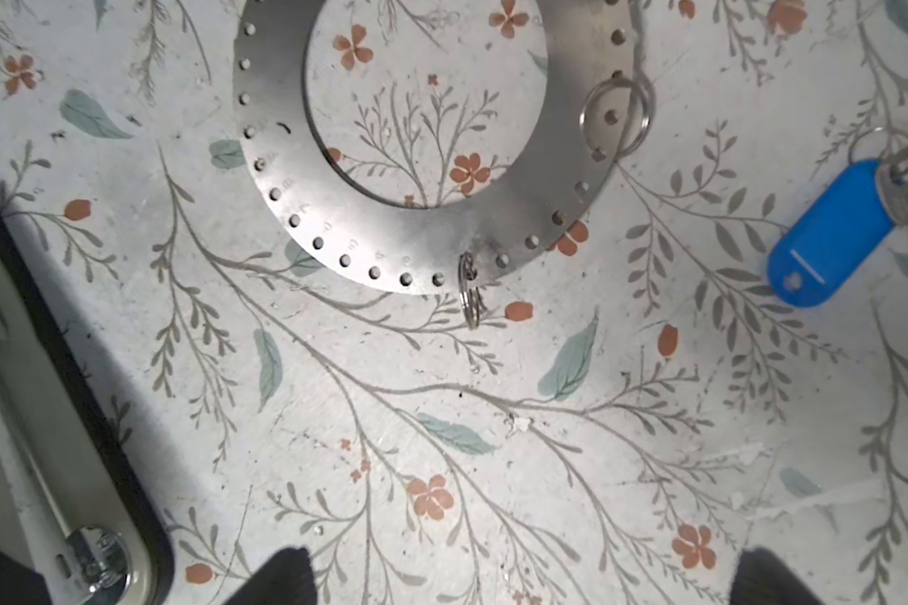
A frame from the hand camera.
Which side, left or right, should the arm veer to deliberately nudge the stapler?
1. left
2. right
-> 1.
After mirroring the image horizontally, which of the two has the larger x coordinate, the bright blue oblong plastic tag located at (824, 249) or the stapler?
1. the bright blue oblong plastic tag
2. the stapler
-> 2.
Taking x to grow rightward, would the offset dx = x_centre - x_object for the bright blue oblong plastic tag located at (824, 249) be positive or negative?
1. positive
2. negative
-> 2.
